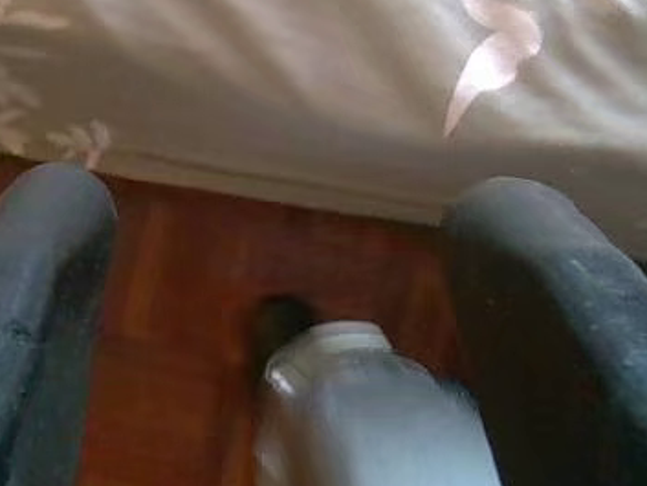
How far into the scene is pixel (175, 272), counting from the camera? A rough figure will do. Roughly 69 cm.
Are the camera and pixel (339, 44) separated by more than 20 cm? Yes.
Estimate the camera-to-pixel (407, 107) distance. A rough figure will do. Roughly 30 cm.
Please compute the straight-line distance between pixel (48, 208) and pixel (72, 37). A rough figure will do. Roughly 22 cm.
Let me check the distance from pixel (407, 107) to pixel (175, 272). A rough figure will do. Roughly 44 cm.
